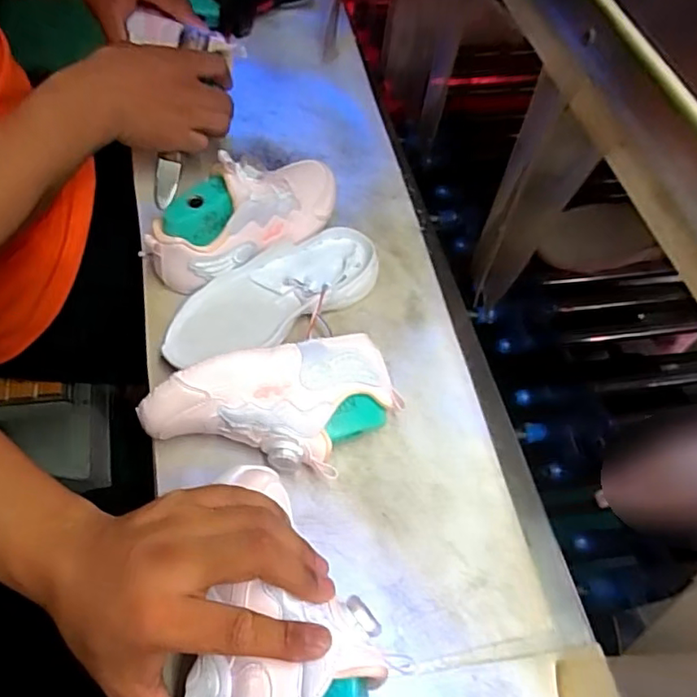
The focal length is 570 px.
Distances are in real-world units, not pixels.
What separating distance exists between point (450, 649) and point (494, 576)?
2.44 inches

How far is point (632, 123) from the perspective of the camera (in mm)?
365

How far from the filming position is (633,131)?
36.2cm

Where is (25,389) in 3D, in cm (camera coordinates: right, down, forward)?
(-42.5, 5.4, 70.0)

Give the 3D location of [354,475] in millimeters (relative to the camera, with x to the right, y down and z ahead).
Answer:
(2, 100, 437)

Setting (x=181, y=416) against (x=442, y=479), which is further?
(x=442, y=479)

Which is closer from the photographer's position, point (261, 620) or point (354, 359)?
point (261, 620)

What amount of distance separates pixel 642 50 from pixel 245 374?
0.294m

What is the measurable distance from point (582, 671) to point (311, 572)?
208mm

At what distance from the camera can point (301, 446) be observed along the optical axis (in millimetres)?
406

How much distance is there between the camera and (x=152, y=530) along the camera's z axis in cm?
28.9

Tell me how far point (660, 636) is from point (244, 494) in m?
0.255

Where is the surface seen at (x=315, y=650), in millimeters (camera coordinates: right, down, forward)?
(-17, 150, 268)

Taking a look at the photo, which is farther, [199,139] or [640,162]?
[199,139]

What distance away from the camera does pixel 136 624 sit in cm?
25.5

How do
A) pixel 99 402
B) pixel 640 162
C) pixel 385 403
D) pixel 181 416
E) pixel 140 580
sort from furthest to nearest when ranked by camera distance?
pixel 99 402
pixel 385 403
pixel 181 416
pixel 640 162
pixel 140 580

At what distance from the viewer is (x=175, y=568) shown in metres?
0.271

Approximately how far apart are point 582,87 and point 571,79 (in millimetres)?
12

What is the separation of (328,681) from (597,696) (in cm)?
19.8

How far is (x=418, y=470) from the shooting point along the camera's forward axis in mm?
449

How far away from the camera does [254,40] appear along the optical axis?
2.591 ft

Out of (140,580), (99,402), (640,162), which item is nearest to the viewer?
(140,580)

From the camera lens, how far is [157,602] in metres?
0.257
